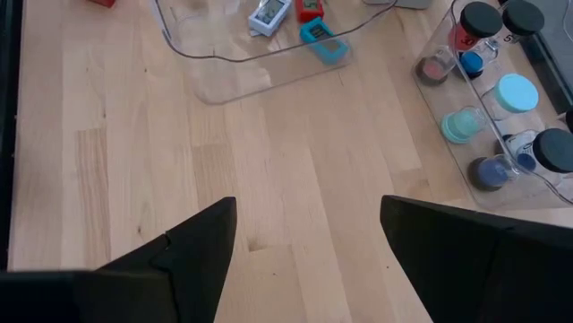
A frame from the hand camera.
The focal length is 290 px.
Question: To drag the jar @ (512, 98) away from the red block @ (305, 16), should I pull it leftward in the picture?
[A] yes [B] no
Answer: B

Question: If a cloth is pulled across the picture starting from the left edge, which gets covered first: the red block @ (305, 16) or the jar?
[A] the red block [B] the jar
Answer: A

